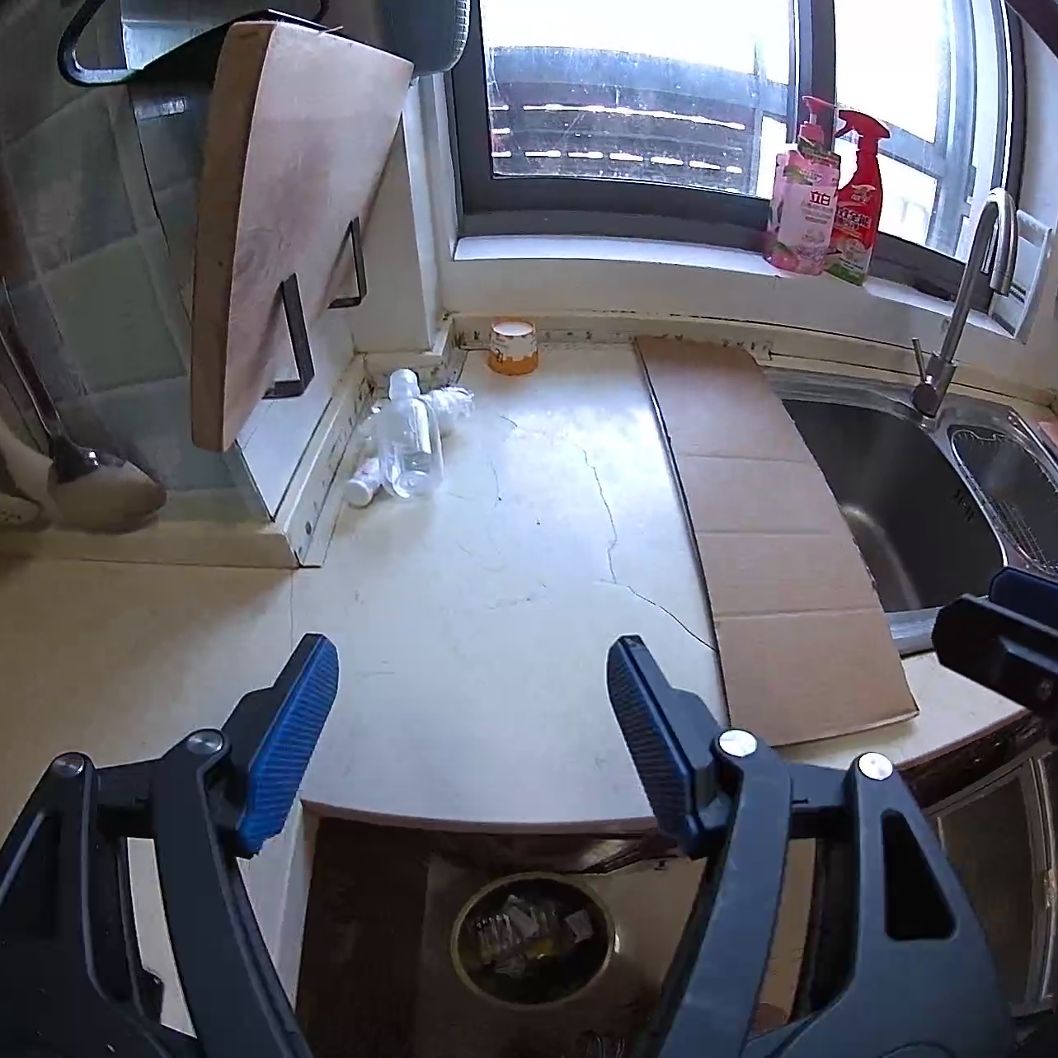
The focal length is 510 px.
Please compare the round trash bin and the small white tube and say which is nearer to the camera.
the small white tube
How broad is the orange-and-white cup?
5.8 centimeters
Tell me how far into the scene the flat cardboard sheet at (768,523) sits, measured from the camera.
38.7 centimeters
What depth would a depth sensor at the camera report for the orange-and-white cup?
55.4 centimeters
